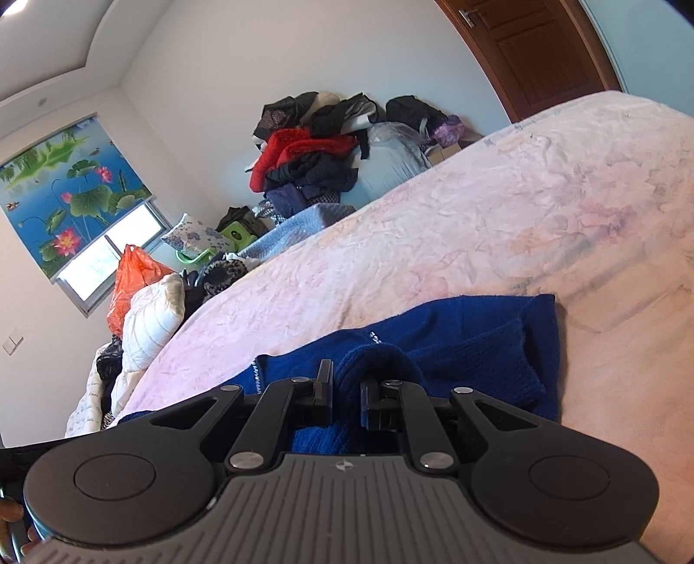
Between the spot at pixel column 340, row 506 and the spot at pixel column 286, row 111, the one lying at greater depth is the spot at pixel column 286, row 111.
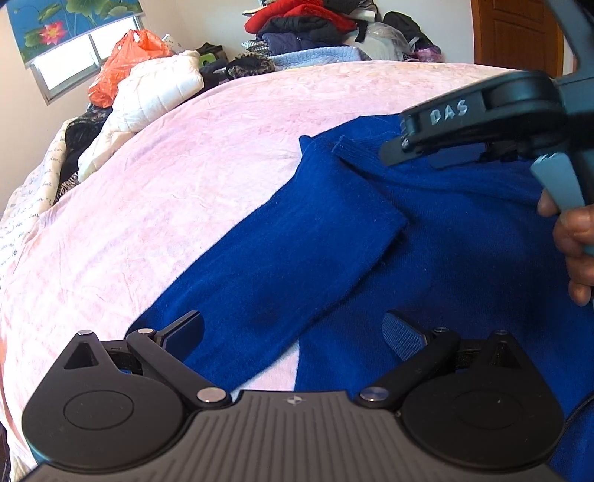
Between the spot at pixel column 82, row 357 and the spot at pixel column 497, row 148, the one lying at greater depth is the spot at pixel column 497, row 148.
